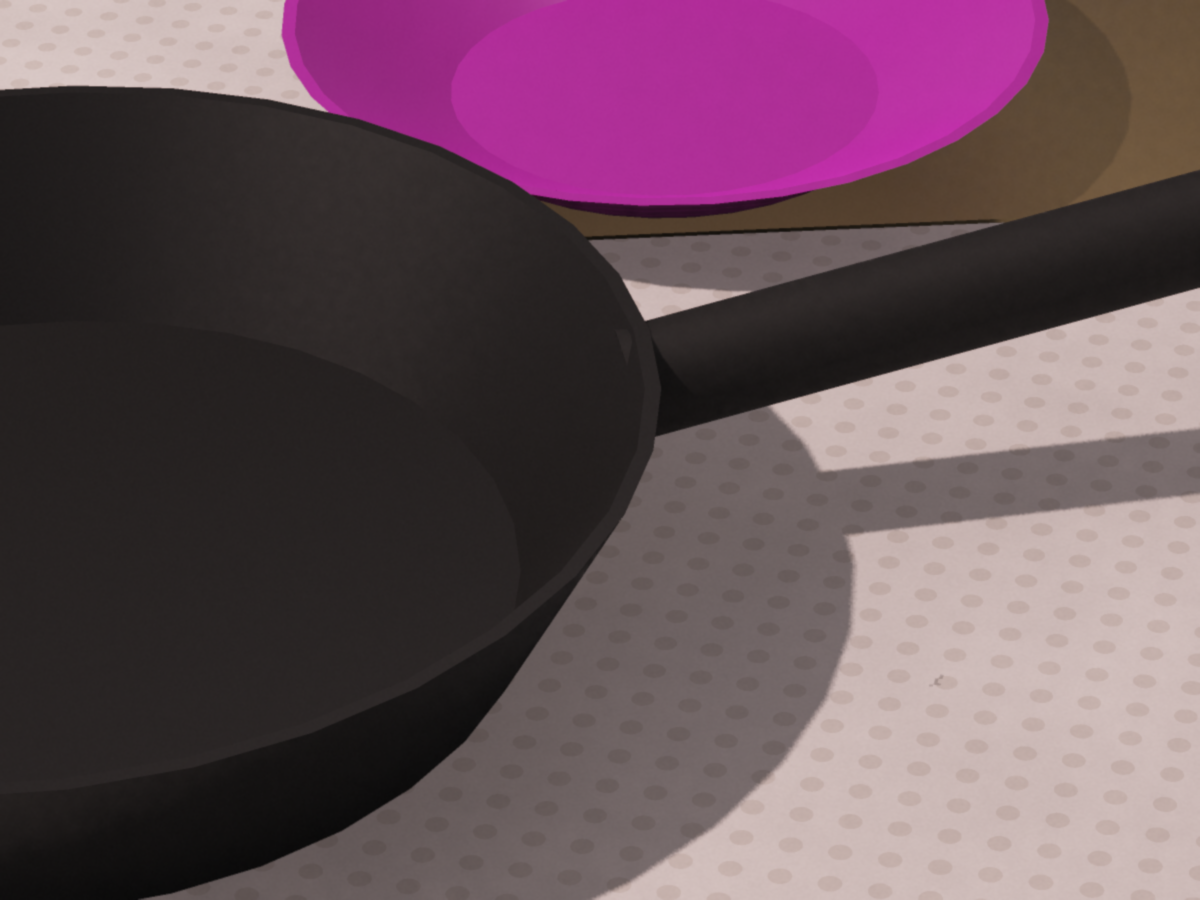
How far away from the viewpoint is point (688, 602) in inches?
32.78

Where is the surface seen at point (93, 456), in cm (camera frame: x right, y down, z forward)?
(-10.1, 0.1, 87.0)

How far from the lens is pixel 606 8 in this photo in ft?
3.356

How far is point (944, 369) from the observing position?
2.953 feet

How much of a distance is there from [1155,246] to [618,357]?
10.4cm

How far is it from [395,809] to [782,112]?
256 millimetres

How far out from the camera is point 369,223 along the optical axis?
894 millimetres

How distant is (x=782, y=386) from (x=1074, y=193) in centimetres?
15.1

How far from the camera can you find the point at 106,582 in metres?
0.833

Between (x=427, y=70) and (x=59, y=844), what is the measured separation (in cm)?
30.6

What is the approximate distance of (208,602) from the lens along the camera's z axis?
2.715 feet

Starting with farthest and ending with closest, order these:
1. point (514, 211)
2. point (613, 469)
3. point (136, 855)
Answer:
point (514, 211) → point (613, 469) → point (136, 855)

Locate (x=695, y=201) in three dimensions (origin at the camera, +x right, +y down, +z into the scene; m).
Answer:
(0.020, -0.052, 0.910)

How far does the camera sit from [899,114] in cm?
97.2

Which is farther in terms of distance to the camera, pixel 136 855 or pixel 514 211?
pixel 514 211

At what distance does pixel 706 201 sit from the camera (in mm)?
910

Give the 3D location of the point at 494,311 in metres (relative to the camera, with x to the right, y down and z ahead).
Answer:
(-0.021, -0.028, 0.871)

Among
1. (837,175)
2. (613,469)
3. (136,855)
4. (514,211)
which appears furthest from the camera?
(837,175)

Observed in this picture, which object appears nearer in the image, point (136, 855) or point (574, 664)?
point (136, 855)

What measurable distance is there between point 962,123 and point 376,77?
0.135m

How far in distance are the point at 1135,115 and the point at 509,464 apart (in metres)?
0.204

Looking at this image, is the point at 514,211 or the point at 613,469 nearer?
the point at 613,469

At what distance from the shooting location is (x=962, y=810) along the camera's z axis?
0.779 meters
